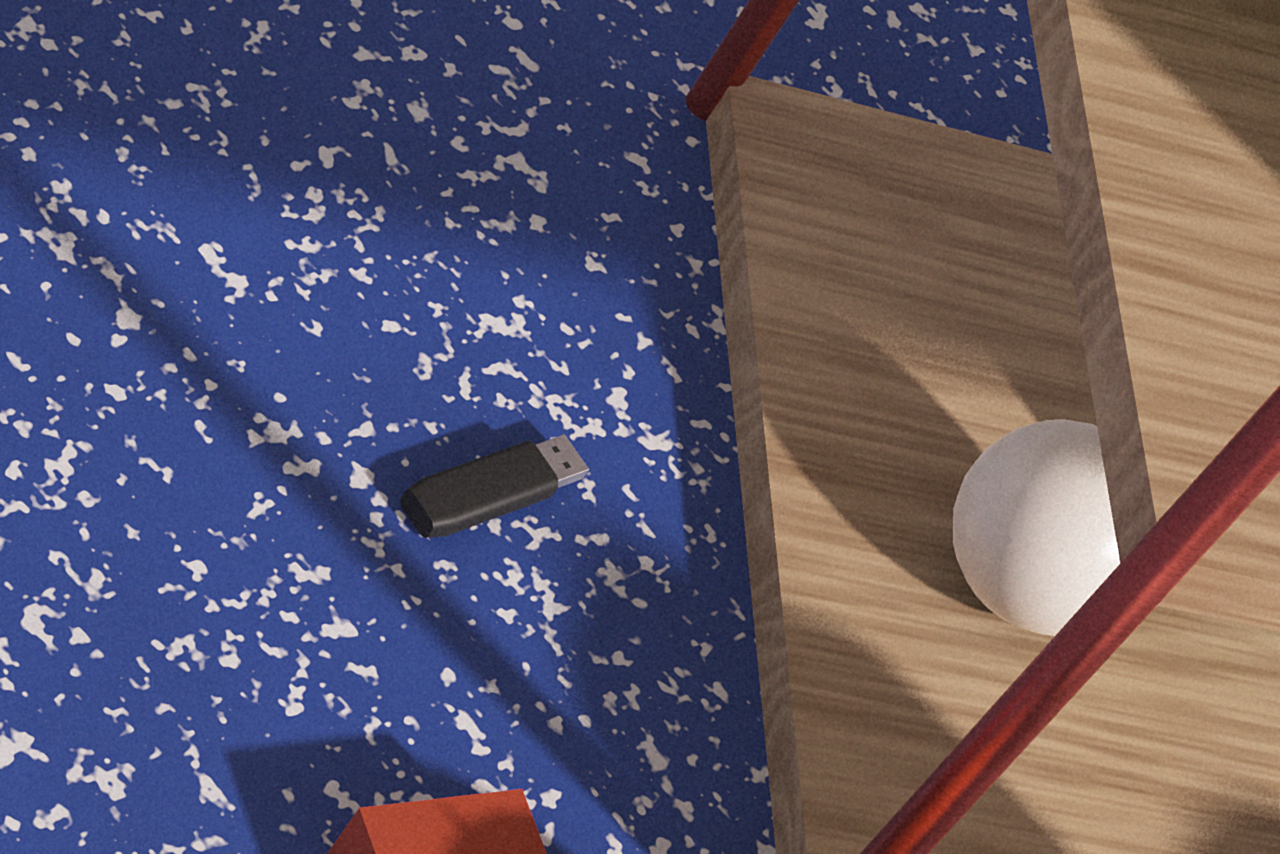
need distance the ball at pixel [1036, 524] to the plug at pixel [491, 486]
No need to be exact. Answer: 14 cm
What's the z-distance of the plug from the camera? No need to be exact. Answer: 102 cm
